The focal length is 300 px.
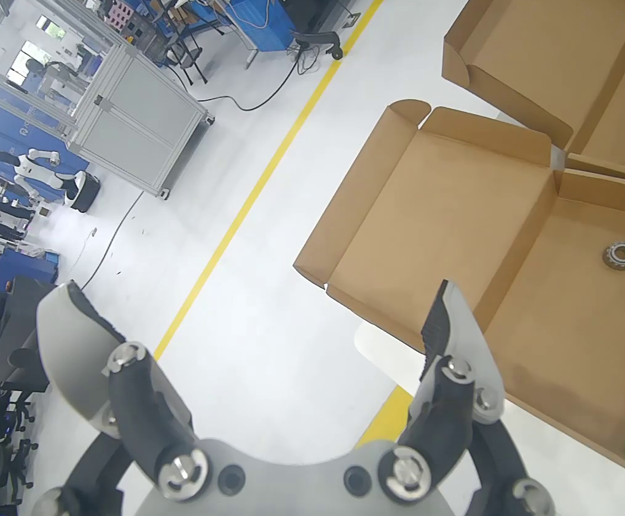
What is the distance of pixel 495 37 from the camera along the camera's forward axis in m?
0.429

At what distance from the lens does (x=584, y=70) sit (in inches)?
16.82

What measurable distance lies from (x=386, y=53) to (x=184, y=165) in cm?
176.4

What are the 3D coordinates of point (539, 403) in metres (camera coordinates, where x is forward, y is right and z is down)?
(0.378, 0.295, 0.187)

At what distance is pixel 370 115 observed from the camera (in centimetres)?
156.2

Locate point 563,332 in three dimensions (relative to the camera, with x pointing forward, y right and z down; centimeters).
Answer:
(39.7, 33.5, 9.9)

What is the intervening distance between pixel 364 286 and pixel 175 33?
3570mm

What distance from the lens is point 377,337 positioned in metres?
0.508

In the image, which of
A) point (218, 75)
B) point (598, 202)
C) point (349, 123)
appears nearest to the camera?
point (598, 202)

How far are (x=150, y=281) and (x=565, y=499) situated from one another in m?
2.305

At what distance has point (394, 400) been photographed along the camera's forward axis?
0.988 m

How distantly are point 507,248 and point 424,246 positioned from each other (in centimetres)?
10.5

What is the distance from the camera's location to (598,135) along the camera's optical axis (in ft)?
1.522

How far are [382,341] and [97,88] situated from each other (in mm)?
2405

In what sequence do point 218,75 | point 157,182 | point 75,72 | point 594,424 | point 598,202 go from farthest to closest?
point 218,75 → point 157,182 → point 75,72 → point 598,202 → point 594,424

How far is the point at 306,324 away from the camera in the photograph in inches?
51.02

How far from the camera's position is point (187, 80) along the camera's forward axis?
3154 millimetres

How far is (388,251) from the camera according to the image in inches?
18.03

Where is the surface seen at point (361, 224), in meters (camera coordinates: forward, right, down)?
(0.481, 0.078, -0.054)

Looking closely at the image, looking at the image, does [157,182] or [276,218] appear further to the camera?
[157,182]

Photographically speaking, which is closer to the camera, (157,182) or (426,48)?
(426,48)

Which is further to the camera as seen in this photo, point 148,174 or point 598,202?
point 148,174

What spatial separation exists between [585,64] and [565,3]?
0.100 m
